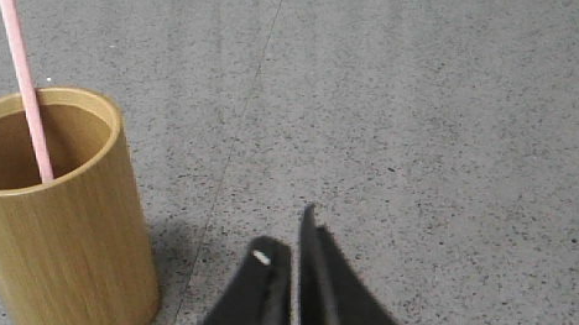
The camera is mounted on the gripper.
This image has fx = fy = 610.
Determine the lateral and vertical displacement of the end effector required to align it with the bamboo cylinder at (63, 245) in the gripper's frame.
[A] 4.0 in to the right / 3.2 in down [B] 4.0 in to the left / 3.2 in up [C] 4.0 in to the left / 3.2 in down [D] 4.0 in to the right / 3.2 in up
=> [C] 4.0 in to the left / 3.2 in down
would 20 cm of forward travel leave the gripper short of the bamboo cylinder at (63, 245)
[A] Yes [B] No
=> [B] No
